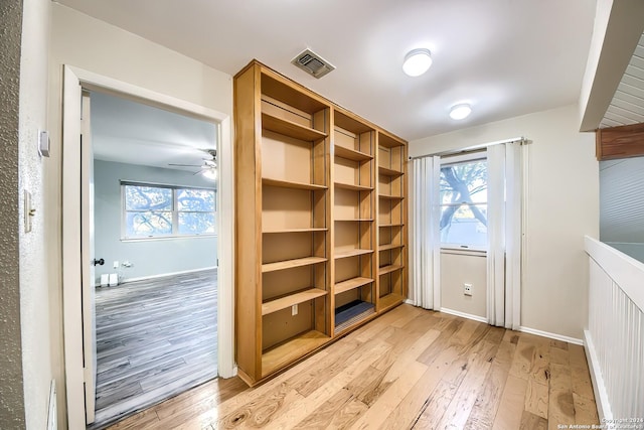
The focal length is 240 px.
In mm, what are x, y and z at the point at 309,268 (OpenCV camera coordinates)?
(-136, 578, 2562)

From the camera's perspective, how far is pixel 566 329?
96.1 inches

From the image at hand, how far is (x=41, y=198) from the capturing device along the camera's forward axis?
1.01 meters

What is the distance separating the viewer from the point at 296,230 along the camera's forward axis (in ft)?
6.84

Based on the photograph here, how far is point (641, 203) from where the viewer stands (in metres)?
2.12

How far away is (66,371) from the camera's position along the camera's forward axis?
1.34m

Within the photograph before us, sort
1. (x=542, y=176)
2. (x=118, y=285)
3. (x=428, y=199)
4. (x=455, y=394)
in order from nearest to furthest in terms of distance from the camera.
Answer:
1. (x=455, y=394)
2. (x=542, y=176)
3. (x=428, y=199)
4. (x=118, y=285)

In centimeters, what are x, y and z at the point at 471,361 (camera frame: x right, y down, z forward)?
(134, 131, 211)

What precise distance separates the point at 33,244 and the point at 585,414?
294 cm

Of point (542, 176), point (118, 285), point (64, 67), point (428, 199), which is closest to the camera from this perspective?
point (64, 67)

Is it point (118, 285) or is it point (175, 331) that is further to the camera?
point (118, 285)

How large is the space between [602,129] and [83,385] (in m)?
4.46

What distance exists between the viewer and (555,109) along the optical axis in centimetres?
252

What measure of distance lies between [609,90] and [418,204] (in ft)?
6.64

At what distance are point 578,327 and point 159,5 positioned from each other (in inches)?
170

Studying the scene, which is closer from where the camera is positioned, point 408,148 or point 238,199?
point 238,199

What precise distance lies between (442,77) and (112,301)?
5.33 meters

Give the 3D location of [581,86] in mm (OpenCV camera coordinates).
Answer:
(2273, -1130, 2072)

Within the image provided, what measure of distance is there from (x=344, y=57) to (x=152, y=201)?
558cm

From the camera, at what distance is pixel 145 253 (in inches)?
207

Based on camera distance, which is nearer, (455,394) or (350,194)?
(455,394)

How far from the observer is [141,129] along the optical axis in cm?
322

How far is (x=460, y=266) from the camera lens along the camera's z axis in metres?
3.15
